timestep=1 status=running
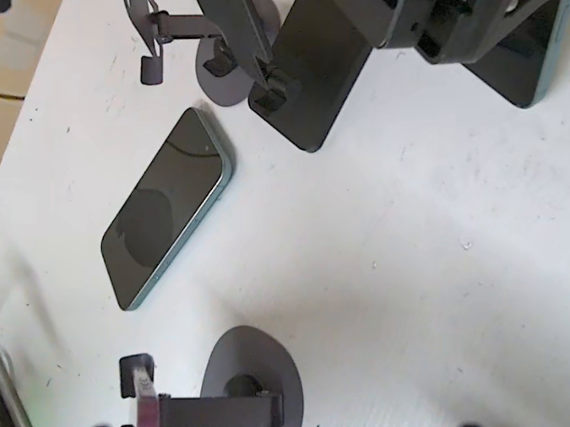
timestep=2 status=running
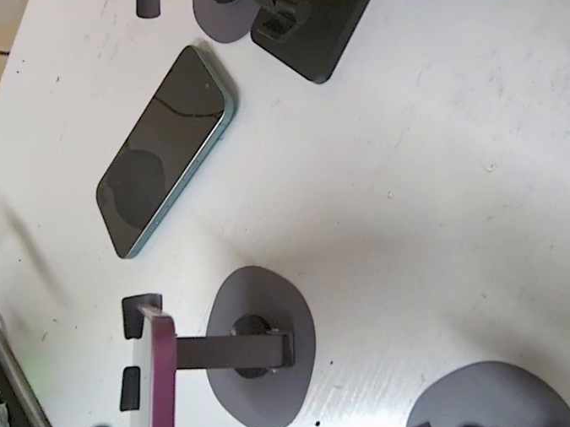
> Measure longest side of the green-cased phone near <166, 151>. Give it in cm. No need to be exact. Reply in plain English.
Roughly 15 cm at its longest.
